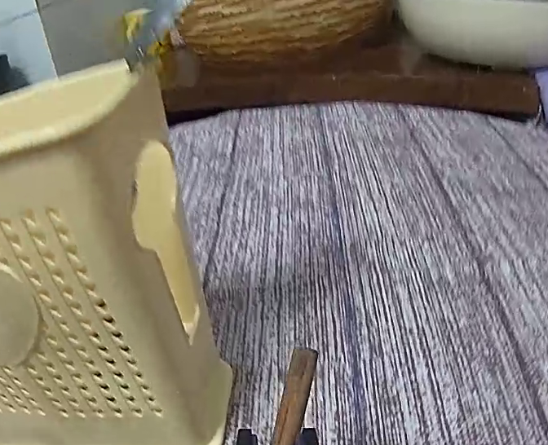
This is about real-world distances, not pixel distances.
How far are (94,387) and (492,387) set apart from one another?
6.83 inches

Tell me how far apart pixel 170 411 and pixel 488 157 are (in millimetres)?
337

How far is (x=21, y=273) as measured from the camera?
14.1 centimetres

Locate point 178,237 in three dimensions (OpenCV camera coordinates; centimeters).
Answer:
(-3.5, 0.5, 18.4)

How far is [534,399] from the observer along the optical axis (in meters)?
0.196

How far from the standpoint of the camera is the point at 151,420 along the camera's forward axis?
0.185 meters

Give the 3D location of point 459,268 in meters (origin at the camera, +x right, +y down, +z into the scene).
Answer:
(0.109, 0.024, 0.281)

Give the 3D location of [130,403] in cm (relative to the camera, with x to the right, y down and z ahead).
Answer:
(-5.6, 6.8, 17.8)

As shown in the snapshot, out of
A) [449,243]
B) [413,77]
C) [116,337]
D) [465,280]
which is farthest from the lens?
[413,77]

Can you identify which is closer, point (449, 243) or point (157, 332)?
point (157, 332)

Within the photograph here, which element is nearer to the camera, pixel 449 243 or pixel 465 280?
pixel 465 280

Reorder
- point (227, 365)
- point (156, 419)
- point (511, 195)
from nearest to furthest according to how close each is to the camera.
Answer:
point (156, 419), point (227, 365), point (511, 195)

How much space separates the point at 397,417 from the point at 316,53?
617mm

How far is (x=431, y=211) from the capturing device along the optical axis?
0.337 metres

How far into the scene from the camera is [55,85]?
0.178 metres

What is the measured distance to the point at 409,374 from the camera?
22.3cm

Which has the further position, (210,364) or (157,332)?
(210,364)

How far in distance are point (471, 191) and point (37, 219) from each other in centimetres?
30.8

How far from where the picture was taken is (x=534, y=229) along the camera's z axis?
0.304m

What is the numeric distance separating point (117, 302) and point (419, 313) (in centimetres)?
16.7

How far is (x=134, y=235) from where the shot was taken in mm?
142

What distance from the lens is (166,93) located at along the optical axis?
74.5 centimetres

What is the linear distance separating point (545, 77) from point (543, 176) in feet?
0.992
